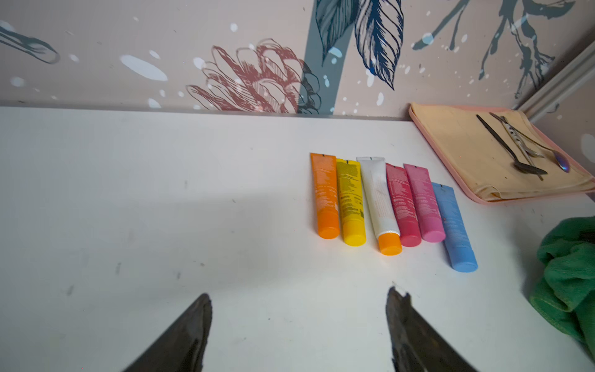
Operator: Is the gripper going to be short of the smooth orange plastic toothpaste tube near (323, 161) even after moving 100 mm in the direction it points? Reply YES or NO.
Robot: YES
Operator: Is the smooth orange plastic toothpaste tube near (323, 161) leftward or rightward of the gripper?
Robot: The lateral correction needed for the smooth orange plastic toothpaste tube near (323, 161) is to the right.
